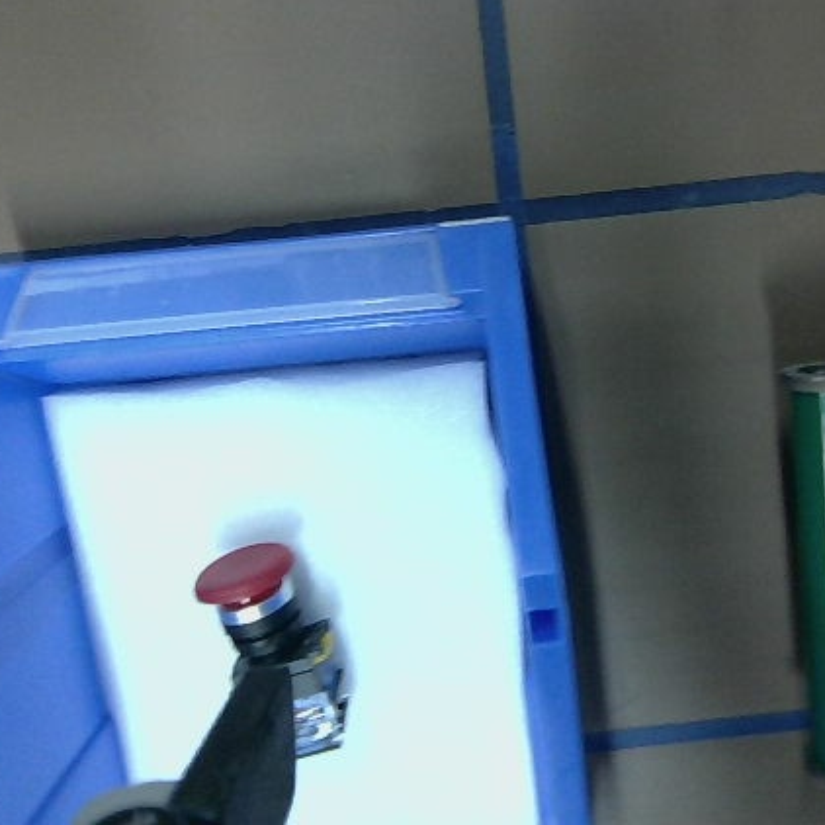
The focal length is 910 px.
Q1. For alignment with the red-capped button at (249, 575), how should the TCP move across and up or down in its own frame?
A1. left: 10.7 centimetres, down: 3.9 centimetres

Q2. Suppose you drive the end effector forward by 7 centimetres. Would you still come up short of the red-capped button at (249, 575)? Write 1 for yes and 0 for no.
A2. 1

